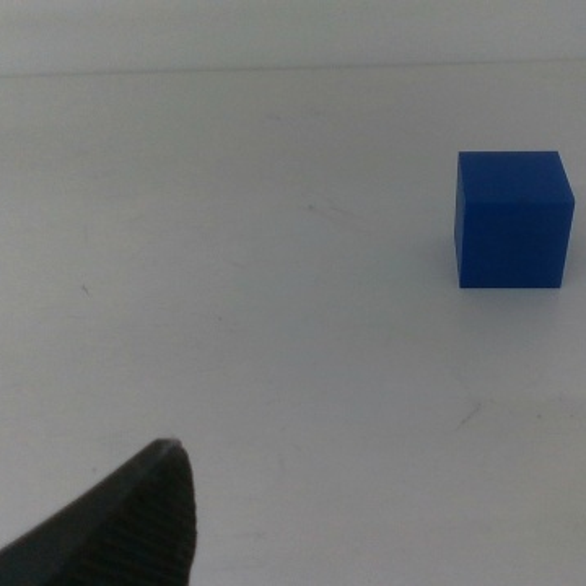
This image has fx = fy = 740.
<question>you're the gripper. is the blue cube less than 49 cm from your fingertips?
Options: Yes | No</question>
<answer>Yes</answer>
